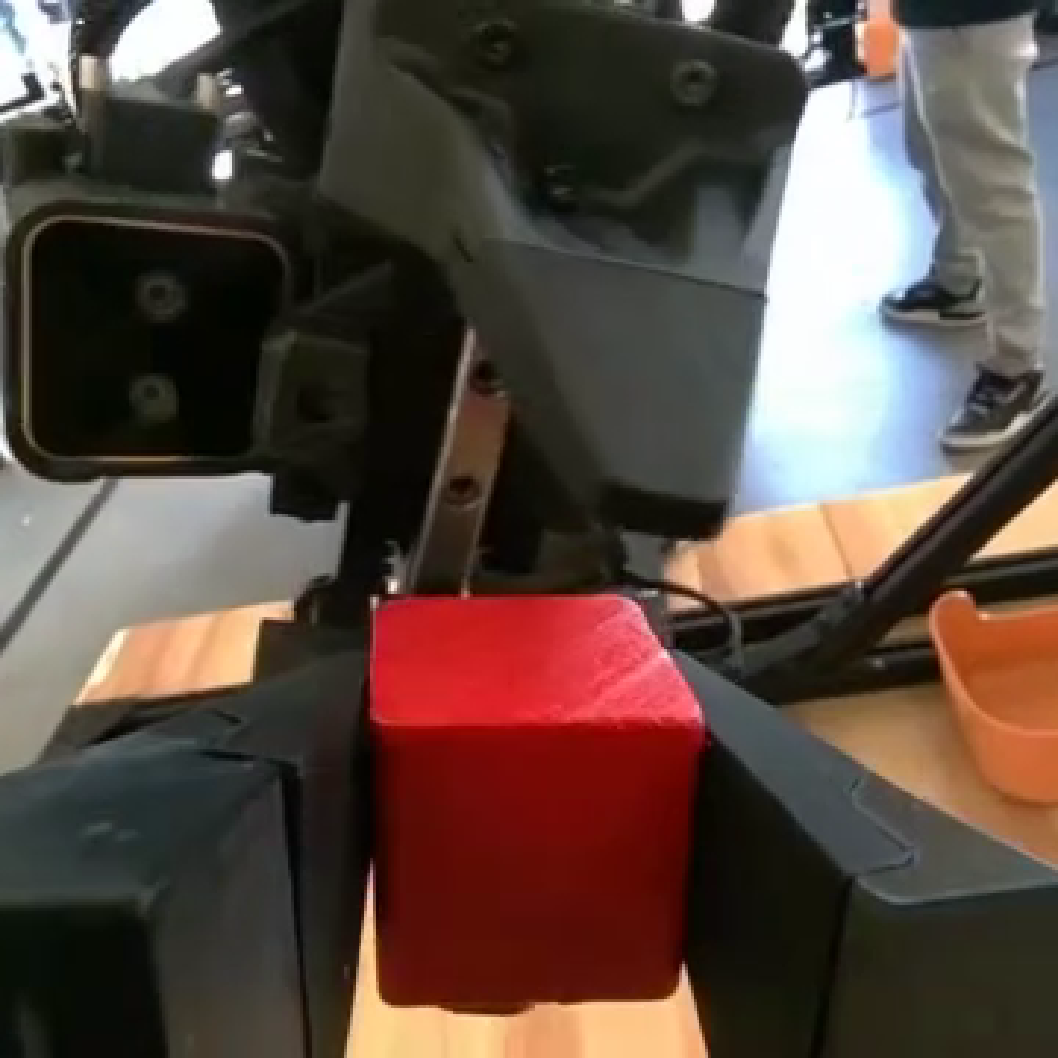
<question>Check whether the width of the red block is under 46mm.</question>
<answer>yep</answer>
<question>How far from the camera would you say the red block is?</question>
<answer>84mm</answer>
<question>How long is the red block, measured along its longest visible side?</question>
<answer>40mm</answer>
